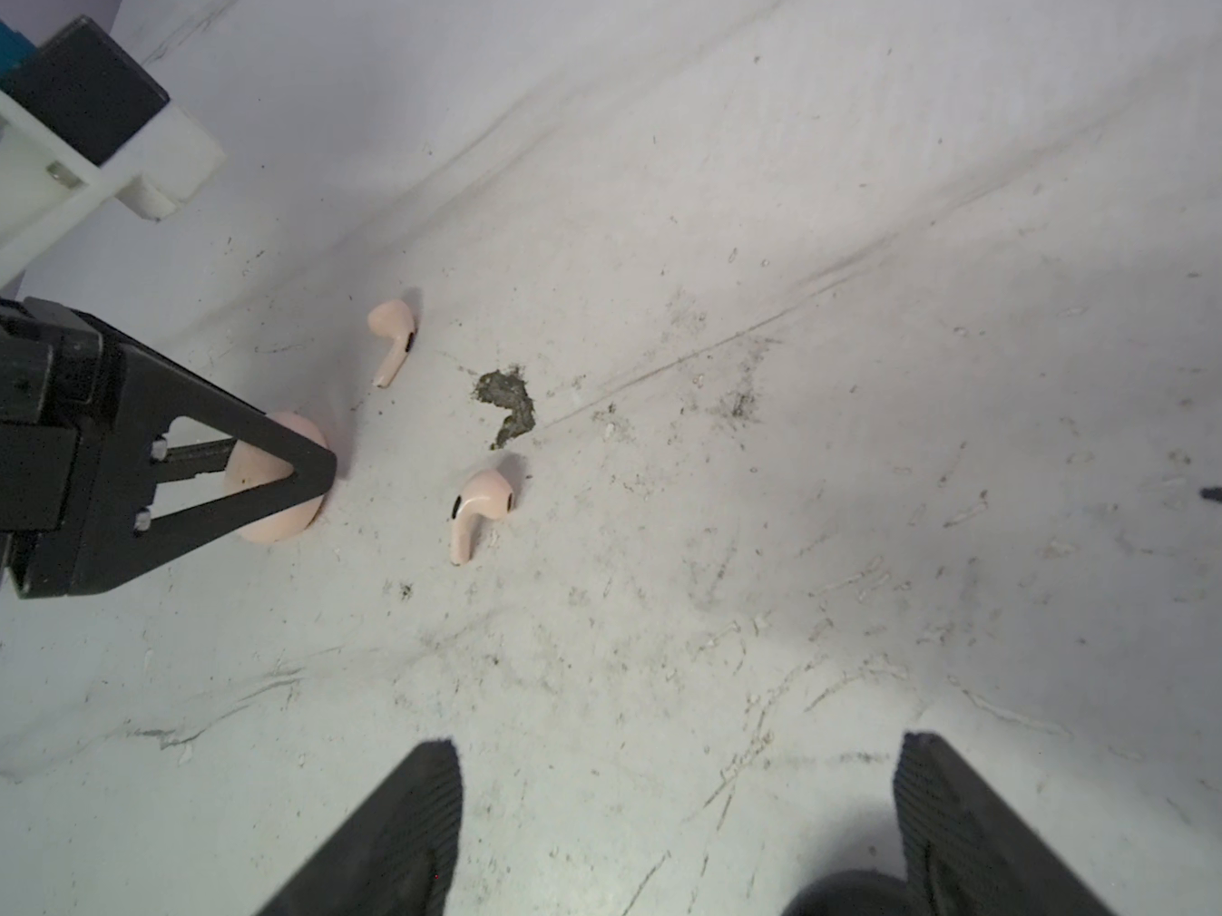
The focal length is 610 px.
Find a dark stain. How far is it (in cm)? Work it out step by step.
Pixel: (503, 388)
Edges: (494, 372), (515, 437)
Size in the image = √((515 - 494)² + (437 - 372)²) = 68 px
Real size ≈ 2.5 cm
Distance from the camera = focal length × real size / size in the image = 610 × 2.5 / 68 = 22.4 cm
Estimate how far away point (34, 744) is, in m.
0.315
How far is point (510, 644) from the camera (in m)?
0.194
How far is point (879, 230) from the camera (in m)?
0.168
